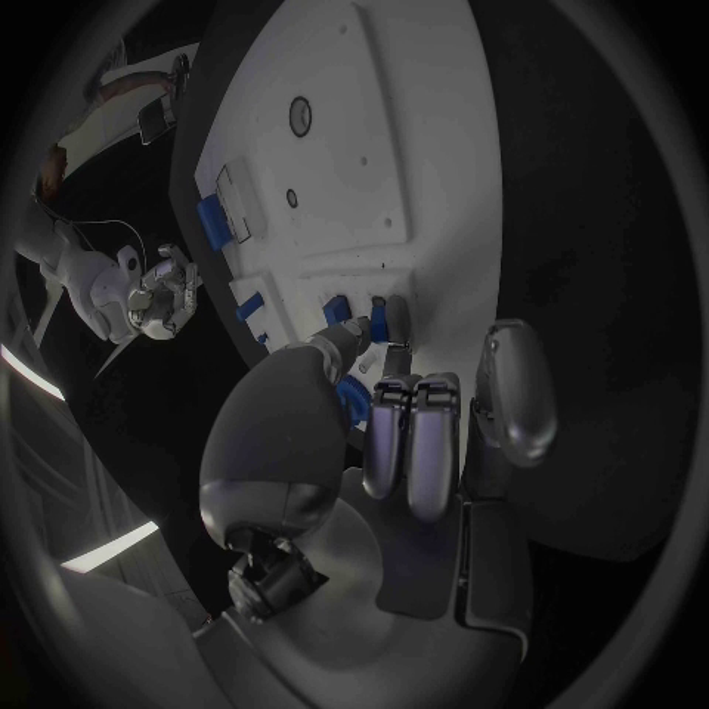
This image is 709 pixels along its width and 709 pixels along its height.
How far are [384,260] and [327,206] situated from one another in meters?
0.049

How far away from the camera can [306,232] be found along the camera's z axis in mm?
142

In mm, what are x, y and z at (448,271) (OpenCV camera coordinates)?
(52, -39, 104)

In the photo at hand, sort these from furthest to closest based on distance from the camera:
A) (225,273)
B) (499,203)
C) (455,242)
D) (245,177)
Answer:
(225,273)
(245,177)
(455,242)
(499,203)

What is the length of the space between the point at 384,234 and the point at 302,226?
7.3 cm

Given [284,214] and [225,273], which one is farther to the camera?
[225,273]

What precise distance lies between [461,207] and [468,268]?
0.027 metres

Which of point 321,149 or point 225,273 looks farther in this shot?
point 225,273

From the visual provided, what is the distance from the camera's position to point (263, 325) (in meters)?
0.293

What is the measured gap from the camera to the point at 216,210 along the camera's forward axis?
0.645 ft

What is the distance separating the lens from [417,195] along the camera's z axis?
3.58 inches

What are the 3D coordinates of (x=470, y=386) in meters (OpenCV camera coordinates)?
(0.085, 0.019, 0.135)

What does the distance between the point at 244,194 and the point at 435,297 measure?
191mm

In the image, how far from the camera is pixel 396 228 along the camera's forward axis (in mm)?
100

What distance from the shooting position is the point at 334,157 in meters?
0.094

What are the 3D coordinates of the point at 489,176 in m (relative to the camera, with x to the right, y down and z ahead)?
(0.060, -0.066, 0.065)

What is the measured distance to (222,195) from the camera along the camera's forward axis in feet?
0.548

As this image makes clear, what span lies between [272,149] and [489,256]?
0.162 metres

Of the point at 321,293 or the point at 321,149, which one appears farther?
the point at 321,293

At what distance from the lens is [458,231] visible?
8.8 centimetres

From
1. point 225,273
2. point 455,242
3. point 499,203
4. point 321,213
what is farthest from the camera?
point 225,273

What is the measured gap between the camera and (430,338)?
0.451 feet

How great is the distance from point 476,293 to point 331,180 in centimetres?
10.2
